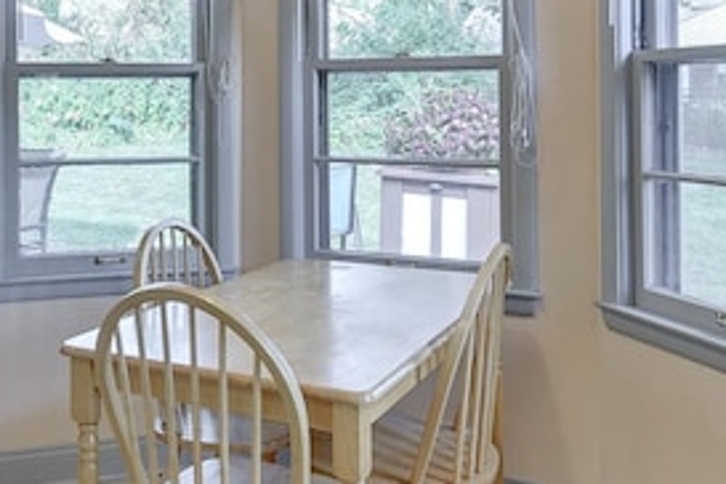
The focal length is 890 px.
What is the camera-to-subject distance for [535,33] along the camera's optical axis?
2815 mm

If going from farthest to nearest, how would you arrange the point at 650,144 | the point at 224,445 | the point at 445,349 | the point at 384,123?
the point at 384,123 → the point at 650,144 → the point at 445,349 → the point at 224,445

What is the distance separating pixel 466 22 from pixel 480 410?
136 centimetres

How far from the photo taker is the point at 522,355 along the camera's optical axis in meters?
2.96

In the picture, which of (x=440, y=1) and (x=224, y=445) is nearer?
(x=224, y=445)

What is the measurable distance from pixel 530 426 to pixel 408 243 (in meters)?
0.70

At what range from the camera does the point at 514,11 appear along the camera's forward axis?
112 inches

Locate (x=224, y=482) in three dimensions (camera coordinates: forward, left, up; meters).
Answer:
(1.67, 0.26, -0.43)

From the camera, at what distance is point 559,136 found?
2825 millimetres

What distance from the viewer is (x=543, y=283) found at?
291 centimetres

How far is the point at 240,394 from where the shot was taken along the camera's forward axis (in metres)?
1.89

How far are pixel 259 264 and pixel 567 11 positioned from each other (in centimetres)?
140

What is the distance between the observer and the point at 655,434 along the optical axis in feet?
8.79

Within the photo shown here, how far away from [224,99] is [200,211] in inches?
16.5

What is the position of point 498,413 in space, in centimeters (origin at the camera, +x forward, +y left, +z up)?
(286, -39, -50)

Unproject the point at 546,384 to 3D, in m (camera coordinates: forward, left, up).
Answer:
(2.95, -0.55, -0.42)

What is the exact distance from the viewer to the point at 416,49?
3.06m

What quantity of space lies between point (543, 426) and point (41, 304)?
1.69m

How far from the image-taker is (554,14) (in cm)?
278

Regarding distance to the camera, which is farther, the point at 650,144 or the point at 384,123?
the point at 384,123

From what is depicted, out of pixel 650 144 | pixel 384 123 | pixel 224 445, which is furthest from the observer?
pixel 384 123

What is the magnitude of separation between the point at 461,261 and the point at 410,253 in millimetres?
180

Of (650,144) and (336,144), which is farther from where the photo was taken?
(336,144)
